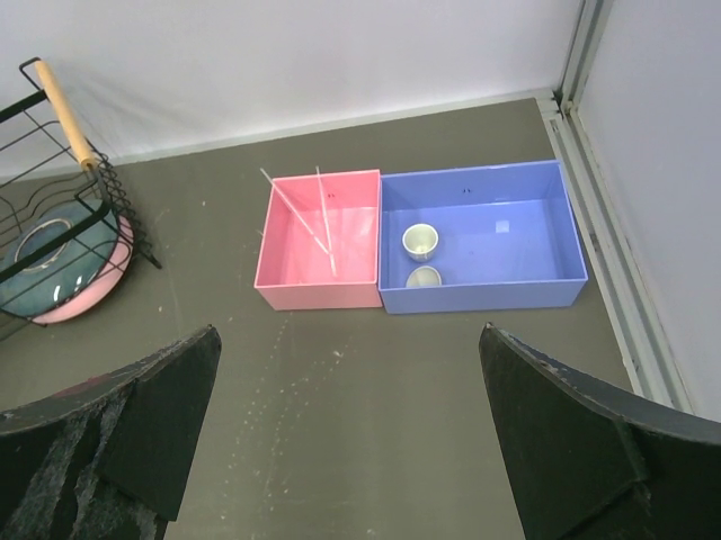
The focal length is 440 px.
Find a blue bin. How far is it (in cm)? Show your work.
Pixel: (509, 253)
Edge pixels: (477, 168), (484, 309)
Size in pixels = sqrt((484 - 477)^2 + (309 - 168)^2) = 141 px
Actual size ≈ 18.2 cm
Depth = focal length * actual size / size in pixels = 440 * 18.2 / 141 = 56.8 cm
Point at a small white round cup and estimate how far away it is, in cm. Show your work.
Pixel: (424, 276)
Edge pixels: (409, 276), (439, 276)
Size in pixels = 439 - 409 = 30 px
Actual size ≈ 3.9 cm
Depth = focal length * actual size / size in pixels = 440 * 3.9 / 30 = 57.2 cm
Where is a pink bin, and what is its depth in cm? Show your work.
Pixel: (294, 276)
Edge pixels: (317, 176), (318, 308)
Size in pixels = sqrt((318 - 317)^2 + (308 - 176)^2) = 132 px
Actual size ≈ 18.0 cm
Depth = focal length * actual size / size in pixels = 440 * 18.0 / 132 = 60.0 cm
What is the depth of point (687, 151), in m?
0.46
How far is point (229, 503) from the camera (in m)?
0.49
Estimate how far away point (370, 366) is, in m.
0.54
